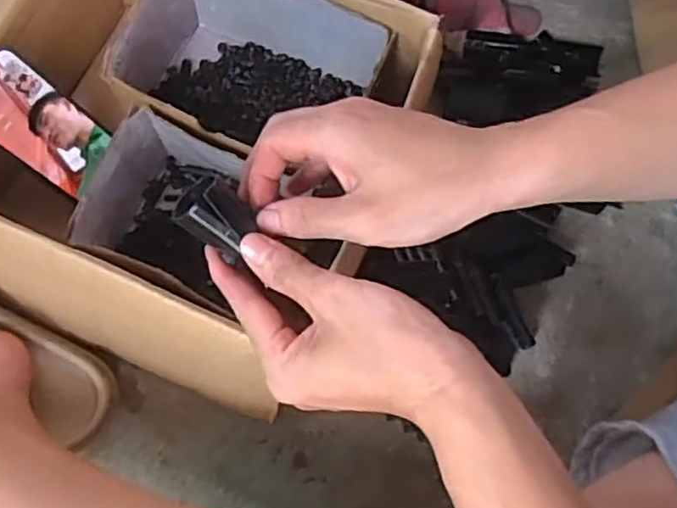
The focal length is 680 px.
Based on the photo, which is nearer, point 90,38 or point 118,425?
point 118,425

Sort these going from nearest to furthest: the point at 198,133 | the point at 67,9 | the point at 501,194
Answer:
the point at 501,194 → the point at 198,133 → the point at 67,9

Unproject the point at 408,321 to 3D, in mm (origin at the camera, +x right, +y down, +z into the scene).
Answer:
(32, 31, 331)

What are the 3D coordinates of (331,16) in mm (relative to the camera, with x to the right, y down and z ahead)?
(-7, -206, 569)

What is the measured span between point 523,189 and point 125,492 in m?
0.30

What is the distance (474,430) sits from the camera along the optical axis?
31.4cm

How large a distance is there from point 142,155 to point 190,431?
0.757 ft

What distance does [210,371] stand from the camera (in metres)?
0.50

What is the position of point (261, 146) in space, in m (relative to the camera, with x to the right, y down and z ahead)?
(-0.044, -0.061, 0.370)

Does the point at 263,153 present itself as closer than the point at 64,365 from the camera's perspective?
Yes

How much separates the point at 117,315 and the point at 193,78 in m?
0.26

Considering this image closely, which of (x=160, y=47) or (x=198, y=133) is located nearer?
(x=198, y=133)

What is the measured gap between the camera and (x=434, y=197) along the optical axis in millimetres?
335

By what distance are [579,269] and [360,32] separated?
0.924ft

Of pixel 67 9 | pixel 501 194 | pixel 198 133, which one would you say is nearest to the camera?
pixel 501 194

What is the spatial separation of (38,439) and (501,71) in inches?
20.06

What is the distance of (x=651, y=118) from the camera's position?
0.34m

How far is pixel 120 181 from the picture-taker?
53.2cm

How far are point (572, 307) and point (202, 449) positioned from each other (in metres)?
0.33

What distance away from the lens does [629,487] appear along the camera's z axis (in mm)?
442

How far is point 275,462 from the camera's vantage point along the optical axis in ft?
1.79

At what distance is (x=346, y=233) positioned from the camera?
34.9 cm

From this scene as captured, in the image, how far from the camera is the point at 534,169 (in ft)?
1.12
